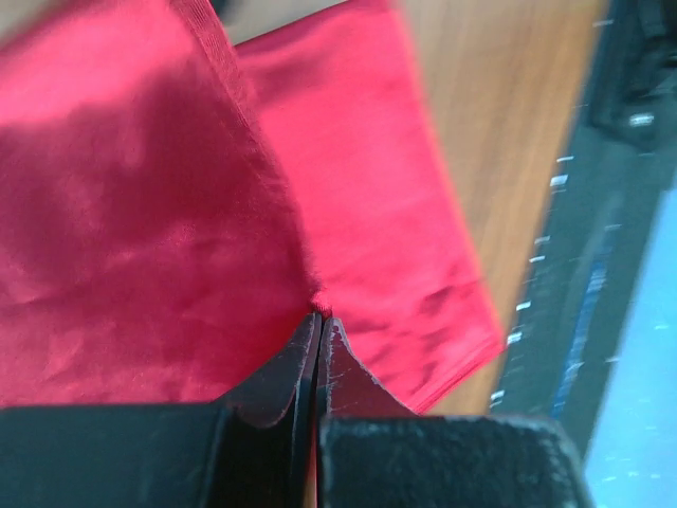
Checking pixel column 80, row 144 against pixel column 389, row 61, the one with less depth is pixel column 80, row 144.
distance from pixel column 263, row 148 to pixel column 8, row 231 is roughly 117 mm
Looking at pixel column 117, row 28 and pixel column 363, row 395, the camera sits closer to pixel column 363, row 395.
